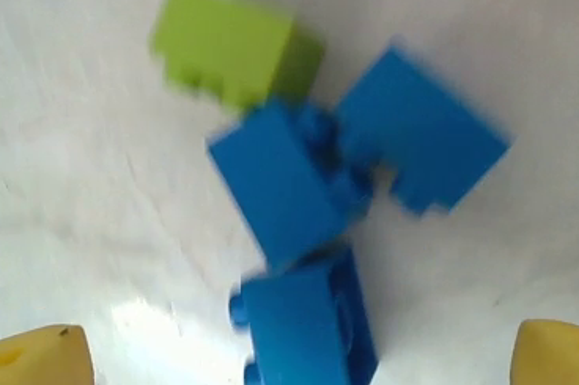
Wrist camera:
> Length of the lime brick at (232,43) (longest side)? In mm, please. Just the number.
41
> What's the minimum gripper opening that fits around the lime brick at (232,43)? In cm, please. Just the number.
2.4
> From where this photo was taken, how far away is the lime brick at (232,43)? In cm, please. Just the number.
13.6
